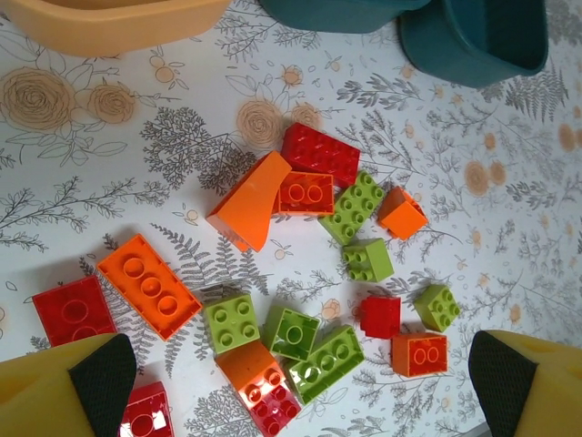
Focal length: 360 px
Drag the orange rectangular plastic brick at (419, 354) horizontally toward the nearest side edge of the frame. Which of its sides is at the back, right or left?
Left.
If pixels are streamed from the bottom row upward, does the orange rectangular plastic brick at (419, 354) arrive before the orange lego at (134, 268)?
Yes.
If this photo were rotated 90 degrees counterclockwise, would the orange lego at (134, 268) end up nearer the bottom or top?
Bottom.
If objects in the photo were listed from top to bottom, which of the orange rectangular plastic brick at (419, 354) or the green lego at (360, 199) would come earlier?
The green lego.
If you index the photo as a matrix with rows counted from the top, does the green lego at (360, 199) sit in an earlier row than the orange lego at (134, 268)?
Yes.
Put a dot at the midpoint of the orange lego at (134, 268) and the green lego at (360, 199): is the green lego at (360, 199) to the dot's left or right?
Right.
